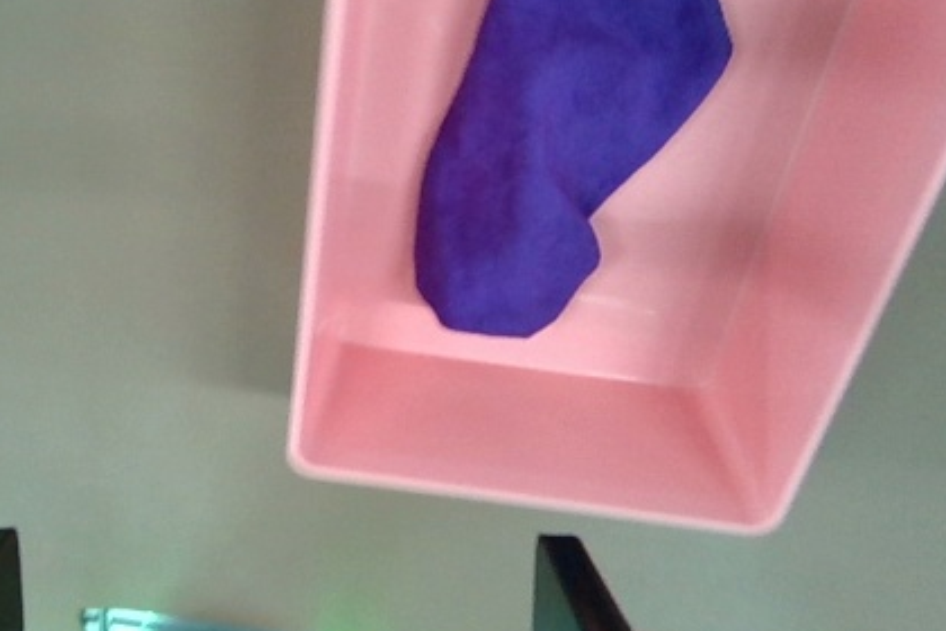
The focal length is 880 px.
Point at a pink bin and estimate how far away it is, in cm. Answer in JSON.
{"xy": [521, 460], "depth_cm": 44.4}
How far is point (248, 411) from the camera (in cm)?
54.4
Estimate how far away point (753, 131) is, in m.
0.430
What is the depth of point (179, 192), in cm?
47.4
